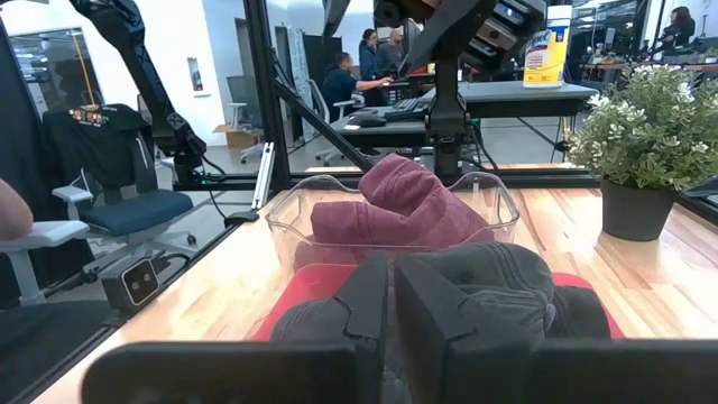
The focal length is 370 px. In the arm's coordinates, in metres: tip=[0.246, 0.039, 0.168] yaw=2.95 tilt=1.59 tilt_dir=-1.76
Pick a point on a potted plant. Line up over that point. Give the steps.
Potted plant: pixel (651, 135)
Spot straight below the gripper: below the image
Offset right in the image: about 0.312 m
Offset up in the image: about 0.308 m
Image right, in the arm's axes = (cos(yaw), sin(yaw)) = (cos(2.95), sin(2.95)) = (-0.982, 0.190)
Image up, in the arm's axes = (-sin(yaw), cos(yaw)) = (-0.190, -0.982)
Move = offset right * image right + offset up * image up = 0.312 * (-0.982, 0.190) + 0.308 * (-0.190, -0.982) = (-0.365, -0.243) m
Target = tip + move = (0.246, 0.039) + (-0.365, -0.243) = (-0.119, -0.204) m
Length of the move = sqrt((-0.365)^2 + (-0.243)^2) = 0.438 m
Already lined up (within 0.02 m)? 0.438 >= 0.02, so no
